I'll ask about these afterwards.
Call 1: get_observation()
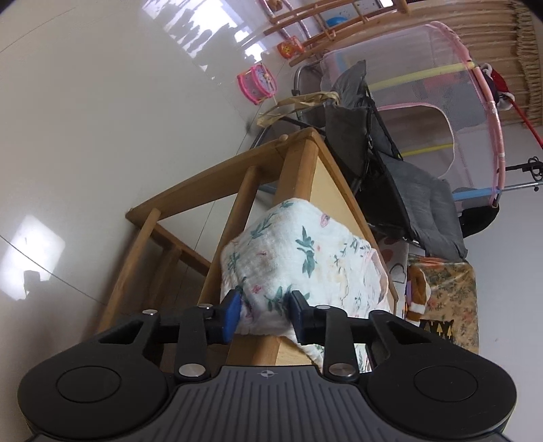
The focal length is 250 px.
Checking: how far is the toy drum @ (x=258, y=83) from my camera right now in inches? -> 34.4 inches
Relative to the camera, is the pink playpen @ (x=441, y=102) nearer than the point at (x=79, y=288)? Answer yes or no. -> no
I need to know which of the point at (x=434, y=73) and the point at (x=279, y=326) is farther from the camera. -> the point at (x=434, y=73)
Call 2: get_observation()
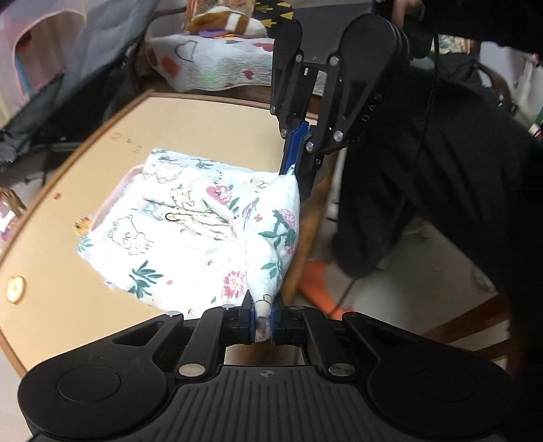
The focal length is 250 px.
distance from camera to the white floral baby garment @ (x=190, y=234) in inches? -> 9.9 inches
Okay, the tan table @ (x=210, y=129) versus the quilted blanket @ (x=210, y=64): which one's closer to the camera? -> the tan table
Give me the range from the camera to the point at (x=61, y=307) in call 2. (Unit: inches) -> 8.5 inches
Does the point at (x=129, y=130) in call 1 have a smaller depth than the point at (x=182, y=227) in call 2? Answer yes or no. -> no
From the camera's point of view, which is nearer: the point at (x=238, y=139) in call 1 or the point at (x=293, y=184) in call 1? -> the point at (x=293, y=184) in call 1
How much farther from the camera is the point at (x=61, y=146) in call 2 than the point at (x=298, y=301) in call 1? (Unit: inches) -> 14.7 inches
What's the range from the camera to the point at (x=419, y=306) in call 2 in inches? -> 32.5 inches
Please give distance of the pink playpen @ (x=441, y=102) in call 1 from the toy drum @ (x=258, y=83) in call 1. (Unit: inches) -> 35.9 inches
